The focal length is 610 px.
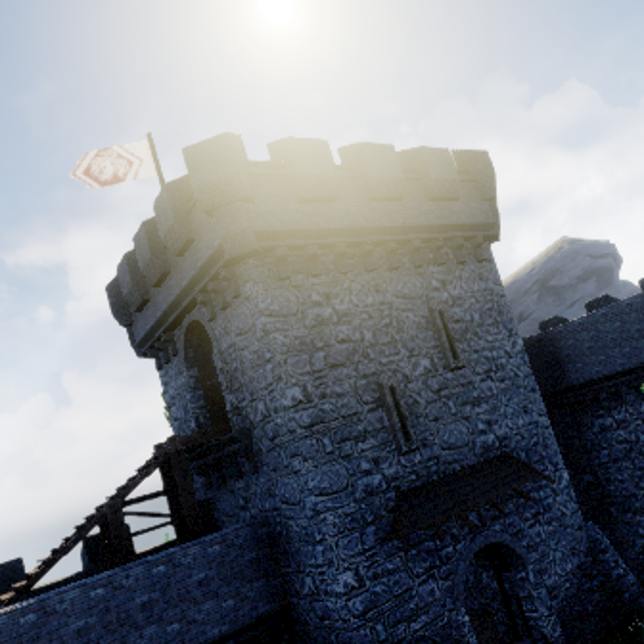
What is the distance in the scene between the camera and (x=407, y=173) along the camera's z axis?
20.7m

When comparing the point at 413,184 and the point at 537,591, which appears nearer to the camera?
the point at 537,591

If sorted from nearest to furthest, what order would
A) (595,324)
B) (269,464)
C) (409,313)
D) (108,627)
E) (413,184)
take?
(108,627)
(269,464)
(409,313)
(413,184)
(595,324)

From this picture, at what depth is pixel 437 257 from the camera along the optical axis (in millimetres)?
20546

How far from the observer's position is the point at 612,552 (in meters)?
19.9

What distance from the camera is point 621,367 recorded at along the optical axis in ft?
73.2

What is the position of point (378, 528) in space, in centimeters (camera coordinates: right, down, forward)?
(157, 559, 1636)

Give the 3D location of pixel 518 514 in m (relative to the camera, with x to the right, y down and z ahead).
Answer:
(6.31, 6.19, 18.81)

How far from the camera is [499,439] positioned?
766 inches

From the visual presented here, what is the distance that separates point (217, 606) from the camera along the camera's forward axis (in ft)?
55.2

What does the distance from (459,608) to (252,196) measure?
1278cm

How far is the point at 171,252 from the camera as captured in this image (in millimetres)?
19634

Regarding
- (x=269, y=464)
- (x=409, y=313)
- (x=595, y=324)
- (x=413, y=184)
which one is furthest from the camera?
(x=595, y=324)

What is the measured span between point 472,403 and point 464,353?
1.69 m

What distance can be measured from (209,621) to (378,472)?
19.5 ft

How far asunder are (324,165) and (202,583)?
12175 mm

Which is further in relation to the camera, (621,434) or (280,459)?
(621,434)

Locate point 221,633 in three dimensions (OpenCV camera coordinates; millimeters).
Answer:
(-2634, 8369, 16624)

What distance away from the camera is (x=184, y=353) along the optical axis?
2211 cm

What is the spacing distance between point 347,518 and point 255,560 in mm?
3463

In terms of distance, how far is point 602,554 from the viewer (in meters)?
19.7

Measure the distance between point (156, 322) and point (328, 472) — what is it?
967cm
